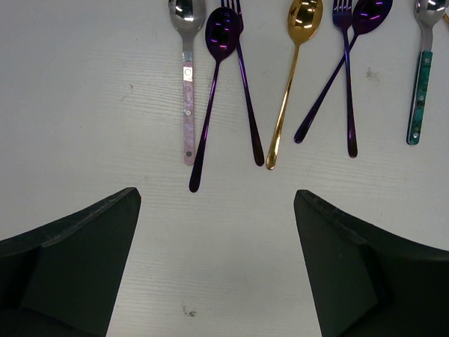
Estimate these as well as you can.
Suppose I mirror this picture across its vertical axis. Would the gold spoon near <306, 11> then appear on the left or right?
Left
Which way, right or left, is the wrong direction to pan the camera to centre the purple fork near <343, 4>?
Left
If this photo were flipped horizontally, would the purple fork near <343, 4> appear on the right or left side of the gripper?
Left
